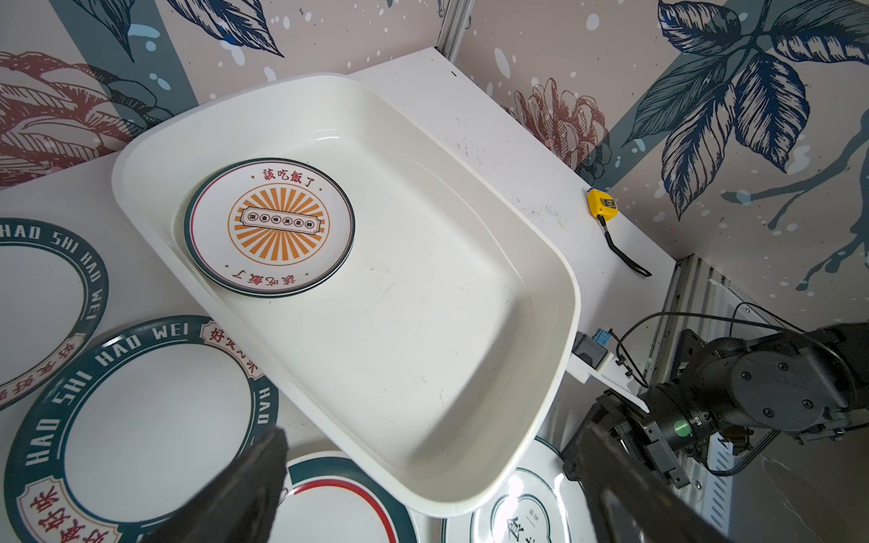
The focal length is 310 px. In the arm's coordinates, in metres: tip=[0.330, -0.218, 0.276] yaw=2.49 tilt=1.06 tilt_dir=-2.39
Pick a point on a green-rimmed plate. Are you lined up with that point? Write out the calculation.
Green-rimmed plate: pixel (336, 507)
Where the gripper would land, going straight down: (367, 458)
Error right in the image ~ -0.013 m
Error up in the image ~ -0.034 m
Image right, in the arm's axes = (cos(yaw), sin(yaw)) = (cos(2.49), sin(2.49)) = (-0.795, 0.606)
Image up, in the arm's axes = (-sin(yaw), cos(yaw)) = (-0.606, -0.795)
Move = error right * image right + error up * image up = -0.013 * (-0.795, 0.606) + (-0.034) * (-0.606, -0.795) = (0.031, 0.019) m
Target = tip + move = (0.330, -0.218) + (0.031, 0.019) = (0.361, -0.199) m
Distance to move = sqrt(0.031**2 + 0.019**2) = 0.036 m
Lined up (within 0.02 m)? 0.036 >= 0.02, so no
